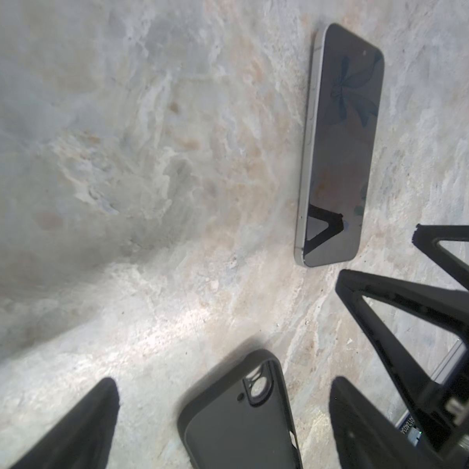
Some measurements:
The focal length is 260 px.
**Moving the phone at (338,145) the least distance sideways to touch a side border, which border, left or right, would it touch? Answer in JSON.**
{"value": "right"}

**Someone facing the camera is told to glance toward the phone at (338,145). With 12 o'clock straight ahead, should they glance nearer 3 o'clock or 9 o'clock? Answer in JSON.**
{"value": "9 o'clock"}

